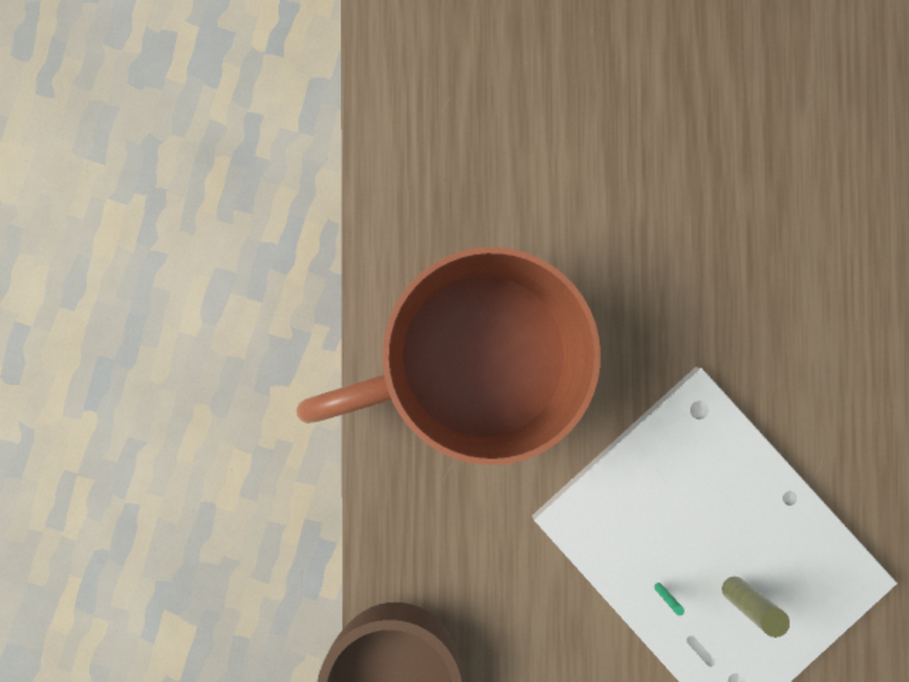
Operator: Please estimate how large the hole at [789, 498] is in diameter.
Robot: approximately 0.007 m
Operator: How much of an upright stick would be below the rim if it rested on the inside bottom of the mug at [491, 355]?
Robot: approximately 0.070 m
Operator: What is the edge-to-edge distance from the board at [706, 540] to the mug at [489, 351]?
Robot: approximately 0.030 m
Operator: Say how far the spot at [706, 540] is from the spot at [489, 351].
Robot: approximately 0.129 m
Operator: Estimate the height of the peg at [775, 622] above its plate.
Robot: approximately 0.041 m
